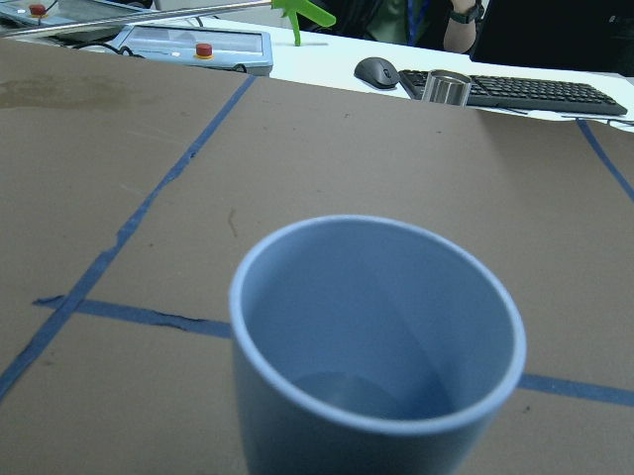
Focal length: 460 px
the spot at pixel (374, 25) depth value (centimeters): 133.5
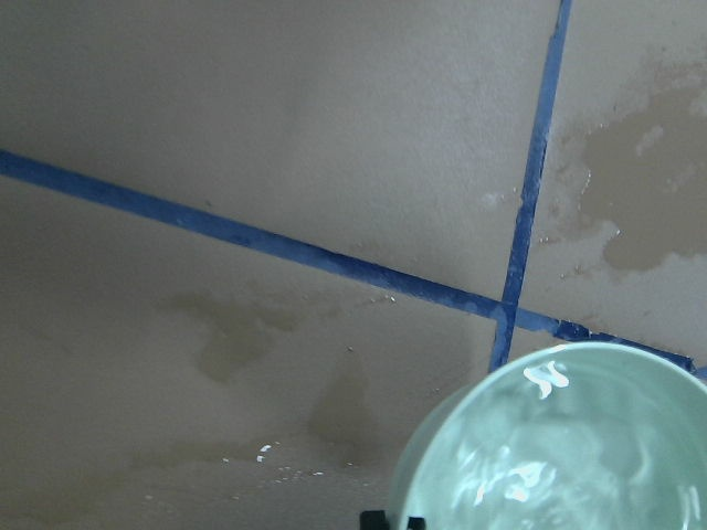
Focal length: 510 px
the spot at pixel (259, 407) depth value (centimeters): 22.8
